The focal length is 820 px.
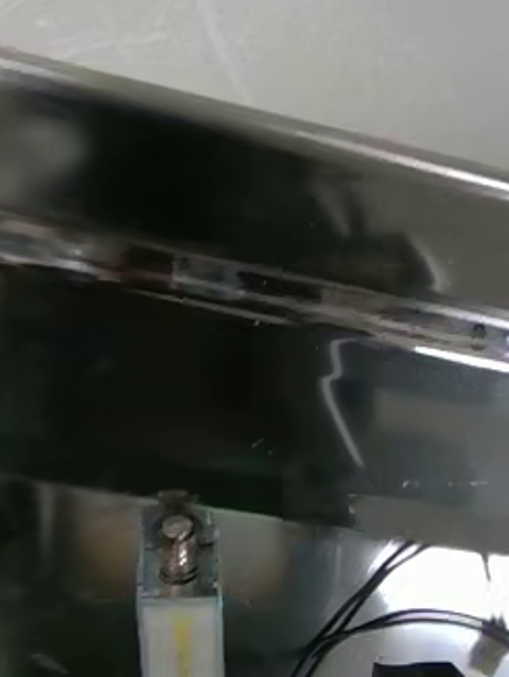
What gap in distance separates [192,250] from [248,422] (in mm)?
46

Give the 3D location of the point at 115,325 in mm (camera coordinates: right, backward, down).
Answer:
(-17, -100, -2)

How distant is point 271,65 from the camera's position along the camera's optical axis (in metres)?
0.090

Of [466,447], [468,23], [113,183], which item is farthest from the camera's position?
[466,447]

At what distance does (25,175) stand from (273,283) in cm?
4.0

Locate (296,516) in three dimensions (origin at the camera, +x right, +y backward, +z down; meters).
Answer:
(0.006, -0.117, 0.025)

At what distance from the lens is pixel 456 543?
12.3 cm

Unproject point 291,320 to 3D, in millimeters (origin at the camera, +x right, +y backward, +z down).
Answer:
(5, -103, -2)

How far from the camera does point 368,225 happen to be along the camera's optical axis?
67mm

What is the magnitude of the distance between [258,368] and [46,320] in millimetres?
27

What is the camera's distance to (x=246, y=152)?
6.2cm

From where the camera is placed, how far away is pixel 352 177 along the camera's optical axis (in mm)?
64

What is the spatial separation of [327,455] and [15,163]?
66mm

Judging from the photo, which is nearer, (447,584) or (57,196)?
(57,196)

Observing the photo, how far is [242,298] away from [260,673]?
6.5 cm

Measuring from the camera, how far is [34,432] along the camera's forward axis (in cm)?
10.6

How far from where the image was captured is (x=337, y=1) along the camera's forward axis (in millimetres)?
88

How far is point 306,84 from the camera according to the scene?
0.091m

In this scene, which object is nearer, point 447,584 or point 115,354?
point 115,354

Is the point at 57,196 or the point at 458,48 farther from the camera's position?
the point at 458,48

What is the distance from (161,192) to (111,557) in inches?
2.73

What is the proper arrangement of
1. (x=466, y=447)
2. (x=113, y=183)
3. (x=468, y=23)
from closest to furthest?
(x=113, y=183), (x=468, y=23), (x=466, y=447)

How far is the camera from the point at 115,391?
0.342 feet
